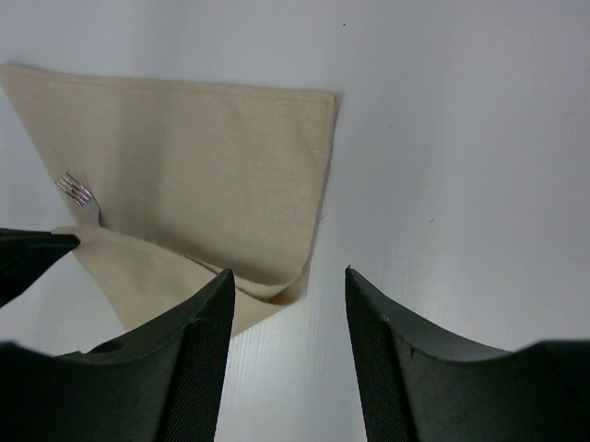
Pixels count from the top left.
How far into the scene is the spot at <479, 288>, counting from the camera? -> 33.3 centimetres
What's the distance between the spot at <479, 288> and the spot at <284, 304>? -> 19.1 centimetres
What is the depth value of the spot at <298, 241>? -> 38.2 centimetres
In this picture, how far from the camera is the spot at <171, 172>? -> 42.6 centimetres
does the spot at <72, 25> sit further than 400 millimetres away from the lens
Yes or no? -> Yes
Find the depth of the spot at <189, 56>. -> 42.6 centimetres
